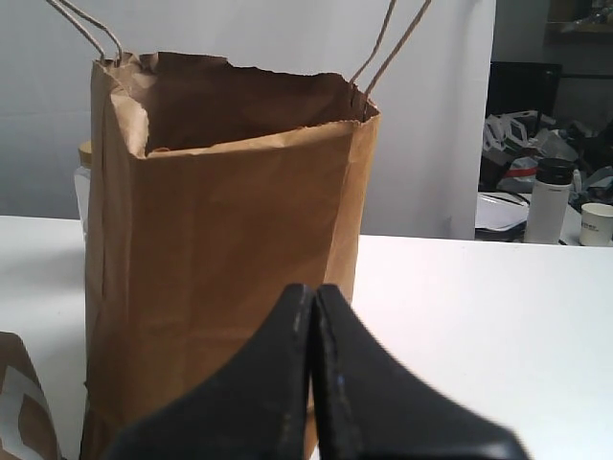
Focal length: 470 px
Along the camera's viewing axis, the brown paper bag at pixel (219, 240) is 247 mm out.
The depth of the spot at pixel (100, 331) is 293 mm.
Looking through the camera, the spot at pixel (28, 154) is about 978 mm away.
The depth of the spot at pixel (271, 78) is 418 mm.
